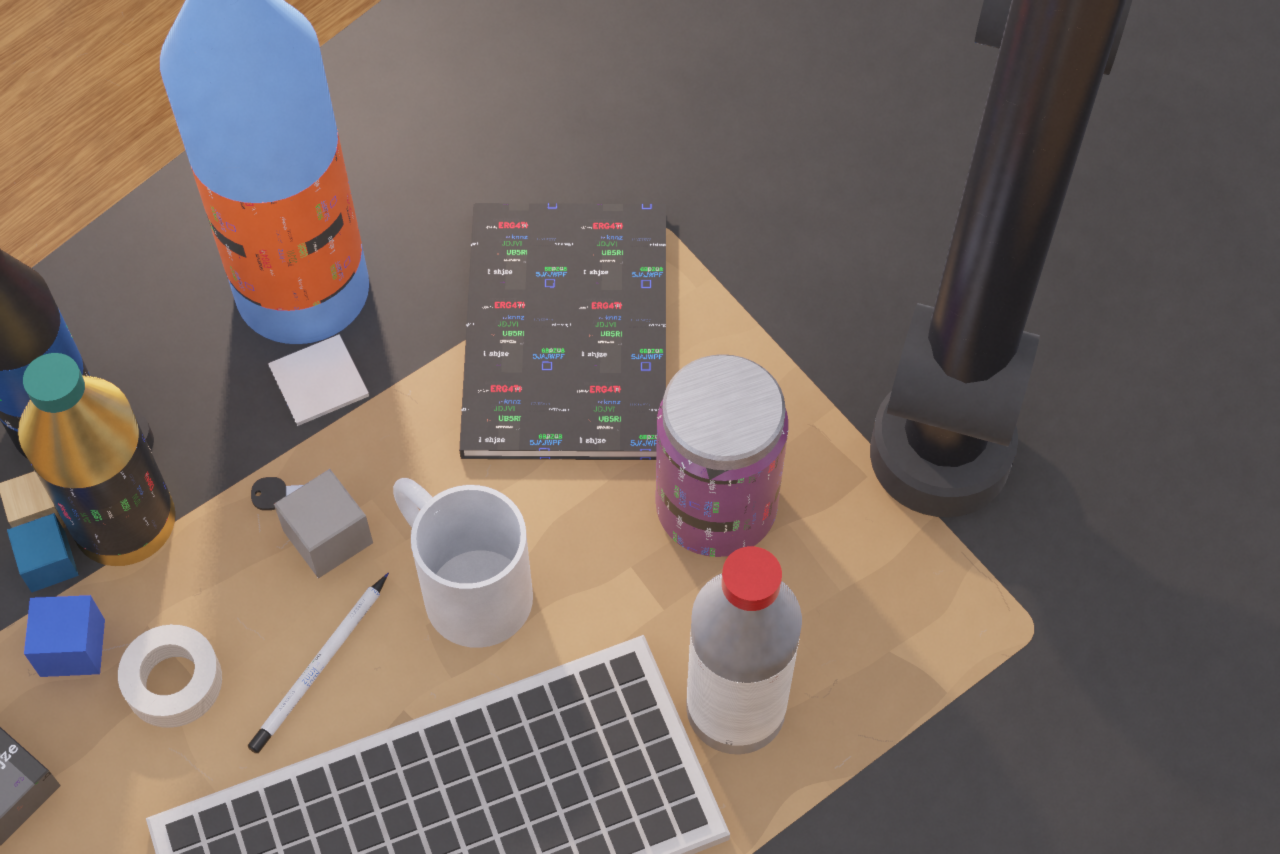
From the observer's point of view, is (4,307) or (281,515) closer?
(4,307)

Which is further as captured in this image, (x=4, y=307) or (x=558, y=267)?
(x=558, y=267)

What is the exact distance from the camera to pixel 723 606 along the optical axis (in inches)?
39.60

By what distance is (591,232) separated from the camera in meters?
1.298

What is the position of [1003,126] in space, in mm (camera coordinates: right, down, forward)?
(179, -148, 970)

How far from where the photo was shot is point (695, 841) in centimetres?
109.5

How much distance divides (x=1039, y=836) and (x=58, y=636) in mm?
572

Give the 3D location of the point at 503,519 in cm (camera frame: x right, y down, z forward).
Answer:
(-7.9, 5.4, 114.4)

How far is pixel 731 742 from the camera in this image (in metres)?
1.118

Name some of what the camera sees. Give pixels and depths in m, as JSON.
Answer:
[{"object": "pen", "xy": [316, 667], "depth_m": 1.152}]

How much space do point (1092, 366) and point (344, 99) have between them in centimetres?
54.1

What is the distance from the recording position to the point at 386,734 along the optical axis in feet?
3.692

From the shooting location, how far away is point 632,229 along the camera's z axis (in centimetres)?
129.9

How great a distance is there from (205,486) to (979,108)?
1.922 ft

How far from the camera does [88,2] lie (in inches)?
92.18

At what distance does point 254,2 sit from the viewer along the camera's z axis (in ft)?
3.423

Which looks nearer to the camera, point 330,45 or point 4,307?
point 4,307

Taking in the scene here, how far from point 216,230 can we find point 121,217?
0.163 m
